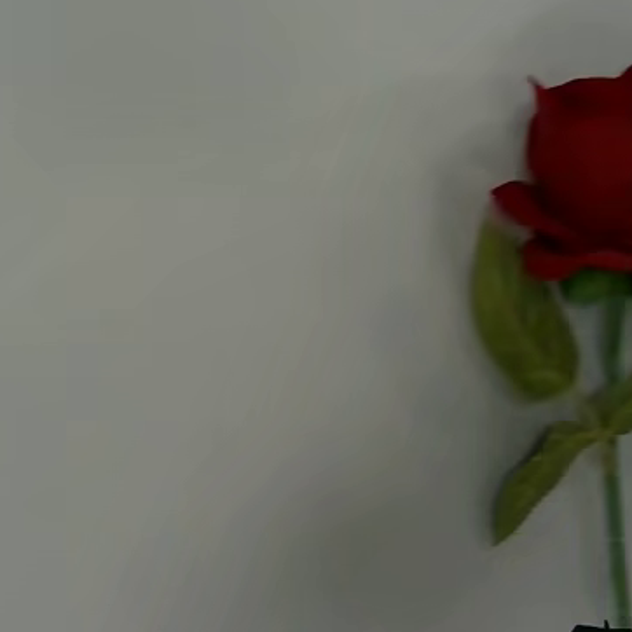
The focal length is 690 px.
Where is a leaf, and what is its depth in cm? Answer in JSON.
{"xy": [522, 327], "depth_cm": 24.0}
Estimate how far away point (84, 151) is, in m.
0.23
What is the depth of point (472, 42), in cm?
25.6
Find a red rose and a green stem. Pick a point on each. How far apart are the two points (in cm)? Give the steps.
Red rose: at (603, 171), depth ≈ 21.3 cm
Green stem: at (615, 311), depth ≈ 27.4 cm
Gap in the image plane ≈ 5.7 cm
Depth gap = 27.4 − 21.3 = 6.1 cm
Straight-line distance = √(gap in the image plane² + depth gap²) = √(5.7² + 6.1²) = 8.3 cm
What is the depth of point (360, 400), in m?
0.26
